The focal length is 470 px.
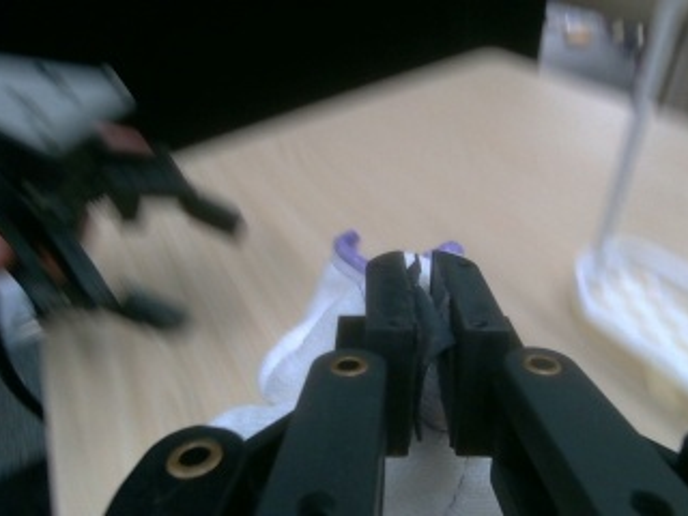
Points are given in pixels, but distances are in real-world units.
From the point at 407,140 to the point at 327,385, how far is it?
43.2cm

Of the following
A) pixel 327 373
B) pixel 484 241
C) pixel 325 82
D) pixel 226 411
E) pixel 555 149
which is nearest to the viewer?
pixel 327 373

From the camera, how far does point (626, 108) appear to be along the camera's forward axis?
0.47 metres

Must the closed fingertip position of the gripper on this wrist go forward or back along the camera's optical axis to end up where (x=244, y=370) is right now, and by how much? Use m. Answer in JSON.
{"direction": "forward", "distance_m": 0.175}

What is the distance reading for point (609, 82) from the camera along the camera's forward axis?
1893 mm

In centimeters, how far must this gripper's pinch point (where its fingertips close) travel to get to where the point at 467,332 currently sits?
3.8

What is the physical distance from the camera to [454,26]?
1.28 metres

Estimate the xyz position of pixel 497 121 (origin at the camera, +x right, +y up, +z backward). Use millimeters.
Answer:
(161, 143, -479)

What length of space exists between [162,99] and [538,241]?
0.83 metres

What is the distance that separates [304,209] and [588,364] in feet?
0.81

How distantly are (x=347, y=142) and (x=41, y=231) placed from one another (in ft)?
0.99

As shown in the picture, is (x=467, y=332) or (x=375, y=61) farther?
(x=375, y=61)

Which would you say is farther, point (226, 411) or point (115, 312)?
point (226, 411)

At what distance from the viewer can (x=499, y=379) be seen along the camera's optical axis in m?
0.07

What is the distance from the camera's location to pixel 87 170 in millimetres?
273

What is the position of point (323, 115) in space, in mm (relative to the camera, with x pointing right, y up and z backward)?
(-22, 163, -533)

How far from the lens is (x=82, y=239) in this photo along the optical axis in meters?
0.26

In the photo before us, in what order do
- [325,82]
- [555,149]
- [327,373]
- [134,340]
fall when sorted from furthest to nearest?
[325,82]
[555,149]
[134,340]
[327,373]

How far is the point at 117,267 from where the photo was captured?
37.3 centimetres

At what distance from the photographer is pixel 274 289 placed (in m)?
0.34

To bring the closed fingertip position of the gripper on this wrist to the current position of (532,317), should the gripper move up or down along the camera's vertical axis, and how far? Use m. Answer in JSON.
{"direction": "down", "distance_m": 0.031}

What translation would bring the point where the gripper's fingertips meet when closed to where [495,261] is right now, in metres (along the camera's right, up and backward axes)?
(0.093, 0.004, -0.217)

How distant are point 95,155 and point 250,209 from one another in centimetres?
14.8

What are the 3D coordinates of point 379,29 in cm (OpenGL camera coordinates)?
(8.9, 56.7, -114.9)

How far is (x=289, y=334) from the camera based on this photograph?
0.30 m

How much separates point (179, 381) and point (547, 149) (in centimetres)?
36.8

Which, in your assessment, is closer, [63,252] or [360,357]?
[360,357]
